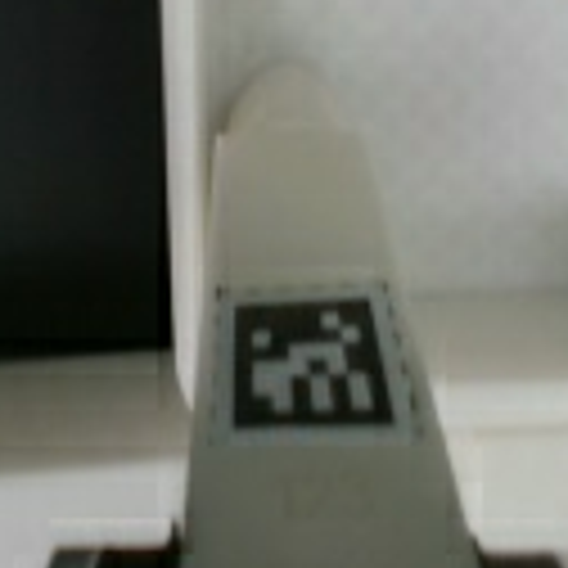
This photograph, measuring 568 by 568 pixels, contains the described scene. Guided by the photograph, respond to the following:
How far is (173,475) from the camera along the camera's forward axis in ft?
0.525

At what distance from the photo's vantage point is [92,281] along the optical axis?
18.2cm

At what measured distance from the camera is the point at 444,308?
0.183m

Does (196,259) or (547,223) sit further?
(547,223)

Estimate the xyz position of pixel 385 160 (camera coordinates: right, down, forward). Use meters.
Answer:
(0.025, -0.017, 0.176)

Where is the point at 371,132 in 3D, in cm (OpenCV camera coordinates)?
(2.2, -2.1, 17.5)

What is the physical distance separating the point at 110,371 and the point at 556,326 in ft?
0.363

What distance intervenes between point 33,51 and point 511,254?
122 millimetres

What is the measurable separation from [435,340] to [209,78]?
0.215ft

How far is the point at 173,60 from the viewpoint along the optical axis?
0.468 feet

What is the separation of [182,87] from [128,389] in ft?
0.163

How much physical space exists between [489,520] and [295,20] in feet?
0.262

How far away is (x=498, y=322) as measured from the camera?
17.8cm

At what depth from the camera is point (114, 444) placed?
0.532ft

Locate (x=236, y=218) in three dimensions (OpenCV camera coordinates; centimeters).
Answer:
(-0.7, -0.6, 10.7)

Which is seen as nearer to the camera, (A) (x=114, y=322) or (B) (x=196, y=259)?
(B) (x=196, y=259)

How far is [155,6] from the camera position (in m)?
0.166

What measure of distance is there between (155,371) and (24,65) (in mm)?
52

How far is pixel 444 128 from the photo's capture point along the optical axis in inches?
6.89

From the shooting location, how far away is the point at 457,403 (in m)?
0.166
